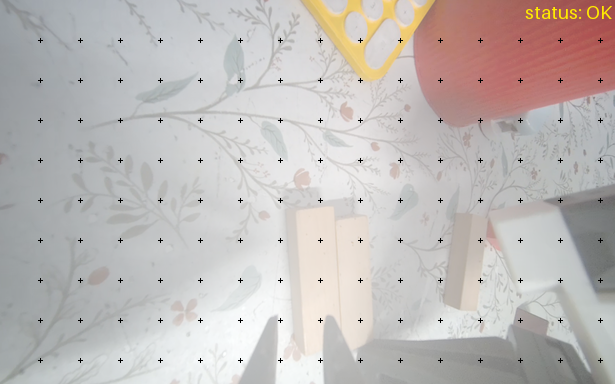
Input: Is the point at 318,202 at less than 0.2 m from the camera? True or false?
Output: True.
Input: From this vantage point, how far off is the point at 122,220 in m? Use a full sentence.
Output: The point at 122,220 sits 0.100 m from the camera.
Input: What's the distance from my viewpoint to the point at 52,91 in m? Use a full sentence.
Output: The distance from the camera to the point at 52,91 is 0.090 m.
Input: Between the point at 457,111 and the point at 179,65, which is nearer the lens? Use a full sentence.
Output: The nearer to the camera, of the point at 179,65 and the point at 457,111, is the point at 179,65.
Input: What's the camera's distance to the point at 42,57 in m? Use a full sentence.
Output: The point at 42,57 appears at a camera distance of 0.089 m.
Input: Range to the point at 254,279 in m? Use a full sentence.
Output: The estimated depth of the point at 254,279 from the camera is 0.128 m.
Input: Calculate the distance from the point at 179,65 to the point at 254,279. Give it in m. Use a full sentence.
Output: Between the point at 179,65 and the point at 254,279, the distance is 0.108 m.
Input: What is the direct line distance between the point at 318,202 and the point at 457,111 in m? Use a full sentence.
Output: The point at 457,111 lies at a distance from the point at 318,202 of about 0.136 m.
